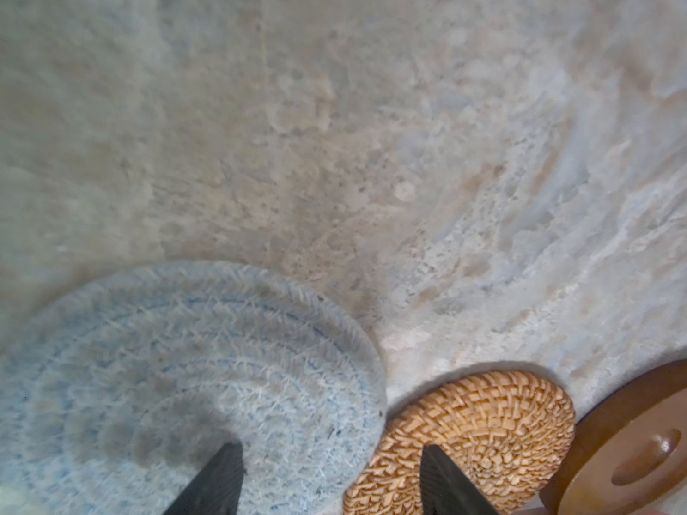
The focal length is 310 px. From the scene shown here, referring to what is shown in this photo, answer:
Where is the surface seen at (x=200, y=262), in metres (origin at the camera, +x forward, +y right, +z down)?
(0.068, -0.032, 0.001)

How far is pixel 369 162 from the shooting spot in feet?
0.243

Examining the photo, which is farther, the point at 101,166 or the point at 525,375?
the point at 525,375

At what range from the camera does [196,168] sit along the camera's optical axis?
64 mm

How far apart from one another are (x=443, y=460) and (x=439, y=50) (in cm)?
9.6

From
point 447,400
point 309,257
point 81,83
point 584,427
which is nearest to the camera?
point 81,83

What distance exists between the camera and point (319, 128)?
0.224 ft

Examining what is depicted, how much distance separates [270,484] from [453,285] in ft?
0.298

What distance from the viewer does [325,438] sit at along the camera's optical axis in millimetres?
100

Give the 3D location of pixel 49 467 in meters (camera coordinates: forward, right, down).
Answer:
(0.081, -0.082, 0.055)

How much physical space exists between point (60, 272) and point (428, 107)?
0.088 metres

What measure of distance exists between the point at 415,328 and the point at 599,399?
11.3cm

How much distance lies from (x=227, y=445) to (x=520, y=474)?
0.138m

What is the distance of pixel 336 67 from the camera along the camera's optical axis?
0.217ft

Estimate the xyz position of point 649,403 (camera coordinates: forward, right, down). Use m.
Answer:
(0.141, 0.139, 0.062)

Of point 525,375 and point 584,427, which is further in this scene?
point 584,427

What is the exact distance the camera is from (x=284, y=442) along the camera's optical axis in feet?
0.316

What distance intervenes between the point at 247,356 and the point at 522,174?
8.8cm

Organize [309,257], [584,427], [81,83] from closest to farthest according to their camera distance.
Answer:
[81,83] < [309,257] < [584,427]

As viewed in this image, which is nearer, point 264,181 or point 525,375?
point 264,181

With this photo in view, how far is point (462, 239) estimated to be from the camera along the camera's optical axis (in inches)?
3.52

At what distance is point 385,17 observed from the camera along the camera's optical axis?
0.066 metres

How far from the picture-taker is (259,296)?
0.074 m
